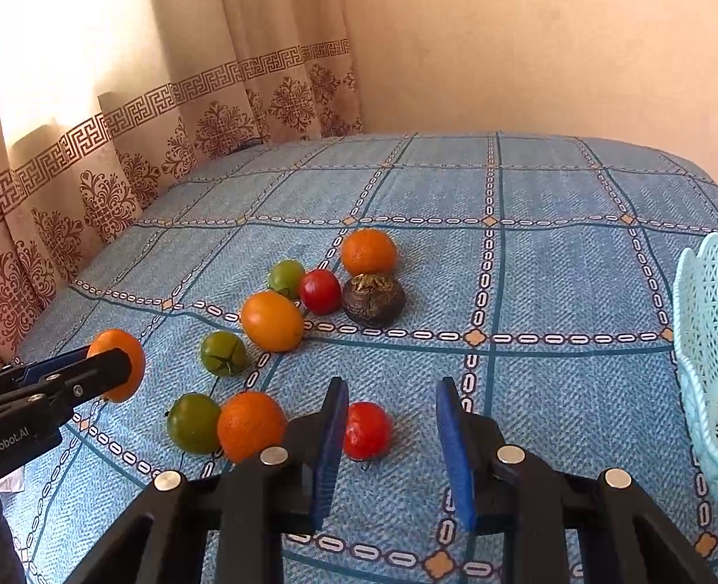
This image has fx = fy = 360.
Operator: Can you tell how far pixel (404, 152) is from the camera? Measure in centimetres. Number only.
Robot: 44.8
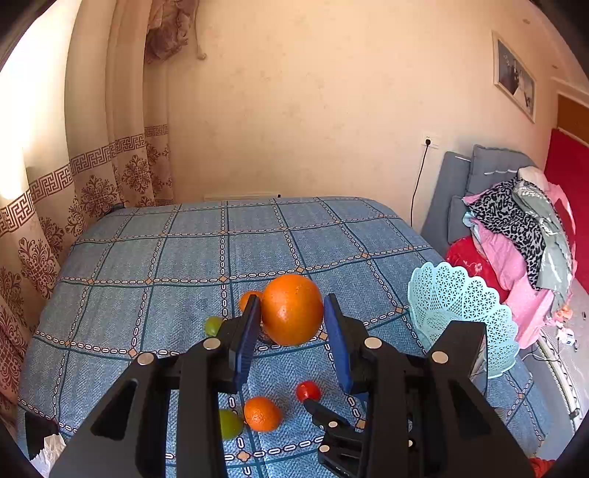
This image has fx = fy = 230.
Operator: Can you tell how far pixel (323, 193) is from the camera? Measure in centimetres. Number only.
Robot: 128.1
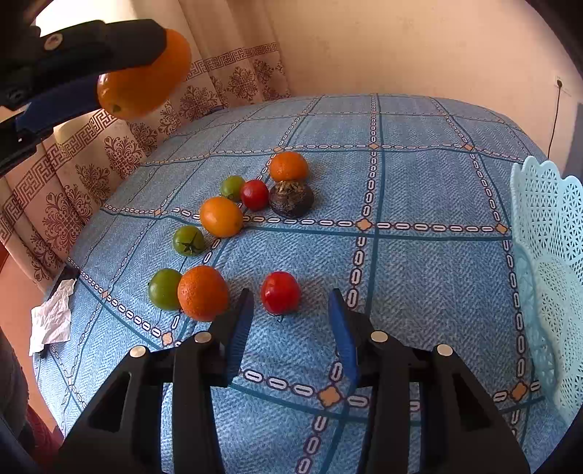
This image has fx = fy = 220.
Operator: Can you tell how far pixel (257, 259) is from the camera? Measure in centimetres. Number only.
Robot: 17.9
